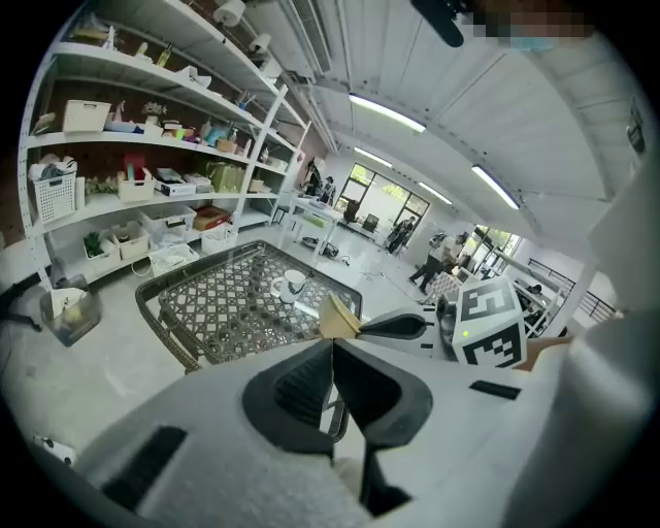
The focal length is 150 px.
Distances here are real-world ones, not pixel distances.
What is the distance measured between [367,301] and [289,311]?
5.716 ft

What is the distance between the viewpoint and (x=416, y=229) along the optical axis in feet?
16.447

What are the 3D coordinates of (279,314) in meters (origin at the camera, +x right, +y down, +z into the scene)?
(-0.158, 0.156, 0.462)

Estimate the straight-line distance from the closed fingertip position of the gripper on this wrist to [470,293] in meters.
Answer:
0.146

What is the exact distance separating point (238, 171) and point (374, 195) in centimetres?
435.4

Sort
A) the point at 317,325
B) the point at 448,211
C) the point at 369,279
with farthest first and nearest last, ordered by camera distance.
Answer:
the point at 448,211 > the point at 369,279 > the point at 317,325

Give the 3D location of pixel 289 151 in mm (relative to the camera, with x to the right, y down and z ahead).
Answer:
(-712, -1962, 2304)

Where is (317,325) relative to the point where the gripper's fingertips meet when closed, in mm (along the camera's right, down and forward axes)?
(-52, 148, 381)

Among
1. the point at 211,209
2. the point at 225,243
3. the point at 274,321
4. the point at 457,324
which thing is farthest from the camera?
the point at 211,209

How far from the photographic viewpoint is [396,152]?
3428 millimetres

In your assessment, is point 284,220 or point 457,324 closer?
point 457,324

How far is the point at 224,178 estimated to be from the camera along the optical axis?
1296mm

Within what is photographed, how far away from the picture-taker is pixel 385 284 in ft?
9.187

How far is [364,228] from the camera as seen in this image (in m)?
5.212

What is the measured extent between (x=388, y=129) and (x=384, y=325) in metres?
4.085

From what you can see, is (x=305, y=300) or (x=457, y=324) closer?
(x=457, y=324)

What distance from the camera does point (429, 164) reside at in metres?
3.150

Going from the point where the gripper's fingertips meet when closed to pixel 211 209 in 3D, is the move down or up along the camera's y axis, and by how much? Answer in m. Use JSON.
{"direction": "up", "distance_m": 0.759}

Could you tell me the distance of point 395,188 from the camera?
459.1cm

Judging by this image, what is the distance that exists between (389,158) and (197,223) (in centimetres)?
462.7

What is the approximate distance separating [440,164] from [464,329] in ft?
14.350

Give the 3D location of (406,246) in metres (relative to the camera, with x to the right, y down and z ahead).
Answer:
(2.757, -0.624, 5.281)

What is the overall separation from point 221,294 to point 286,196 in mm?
2926

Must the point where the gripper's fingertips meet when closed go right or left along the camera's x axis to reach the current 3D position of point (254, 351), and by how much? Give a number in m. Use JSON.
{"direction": "left", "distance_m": 0.192}

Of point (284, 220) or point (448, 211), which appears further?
point (448, 211)

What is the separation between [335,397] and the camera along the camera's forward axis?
1.042 feet

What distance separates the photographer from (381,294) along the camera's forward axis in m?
2.405
